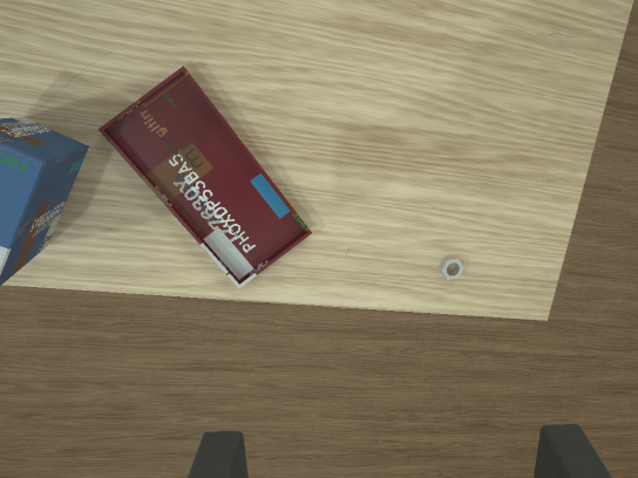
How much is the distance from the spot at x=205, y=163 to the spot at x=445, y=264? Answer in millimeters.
151
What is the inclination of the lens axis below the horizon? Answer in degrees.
72
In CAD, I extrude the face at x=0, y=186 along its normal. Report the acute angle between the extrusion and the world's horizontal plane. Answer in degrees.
90
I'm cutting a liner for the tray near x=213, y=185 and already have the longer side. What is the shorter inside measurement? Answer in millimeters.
47
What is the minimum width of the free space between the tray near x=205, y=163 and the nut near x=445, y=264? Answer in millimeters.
85
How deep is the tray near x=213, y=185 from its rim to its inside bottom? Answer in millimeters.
8
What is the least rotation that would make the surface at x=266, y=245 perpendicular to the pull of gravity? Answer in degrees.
0
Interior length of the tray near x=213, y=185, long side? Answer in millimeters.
103
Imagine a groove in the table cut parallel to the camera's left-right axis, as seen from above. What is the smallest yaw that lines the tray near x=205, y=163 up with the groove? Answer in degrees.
54
